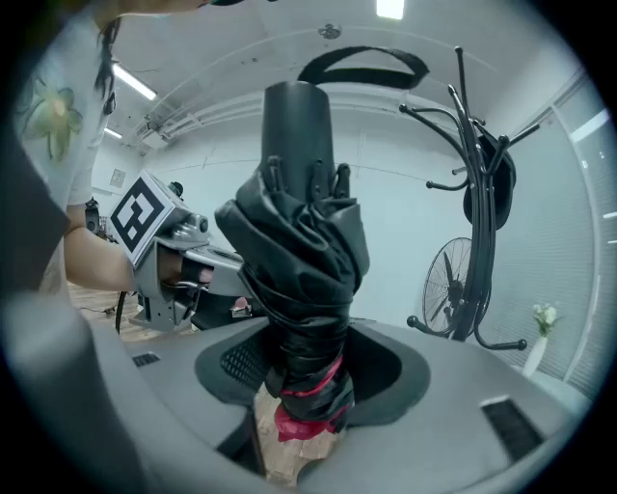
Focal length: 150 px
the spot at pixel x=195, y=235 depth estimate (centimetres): 13.8
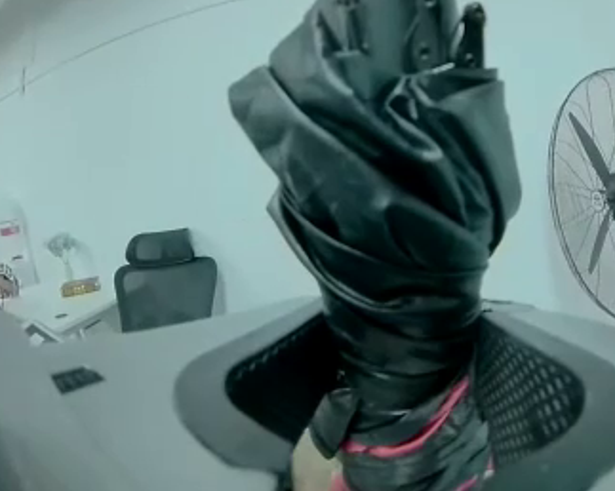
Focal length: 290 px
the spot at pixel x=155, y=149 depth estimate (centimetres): 146.1
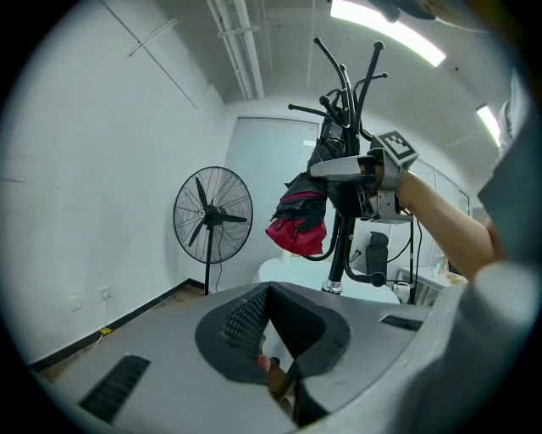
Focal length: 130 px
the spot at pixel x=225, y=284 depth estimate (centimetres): 144.5
